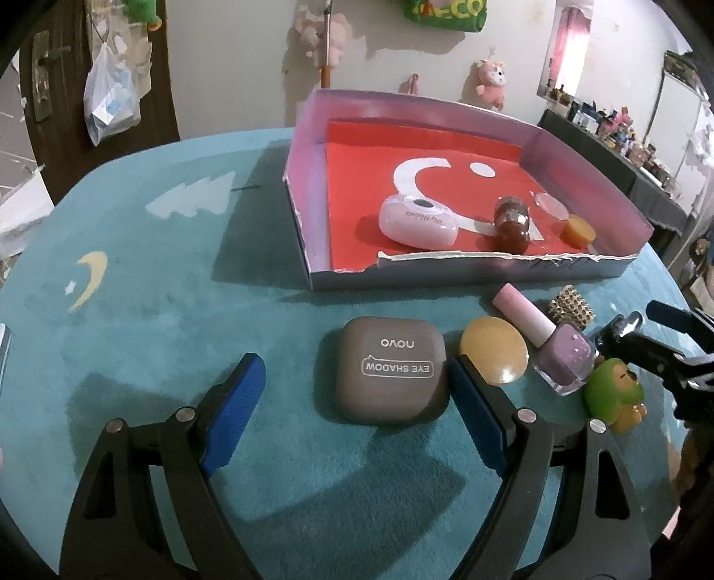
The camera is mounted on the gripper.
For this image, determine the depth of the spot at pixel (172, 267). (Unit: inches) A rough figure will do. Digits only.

6

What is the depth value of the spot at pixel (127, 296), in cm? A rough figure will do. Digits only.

14

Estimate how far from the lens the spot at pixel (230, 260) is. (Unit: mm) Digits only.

163

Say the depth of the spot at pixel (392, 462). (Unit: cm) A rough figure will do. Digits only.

10

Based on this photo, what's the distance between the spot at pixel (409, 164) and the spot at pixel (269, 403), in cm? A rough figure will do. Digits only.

25

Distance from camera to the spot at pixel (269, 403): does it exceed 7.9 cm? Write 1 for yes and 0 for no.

1

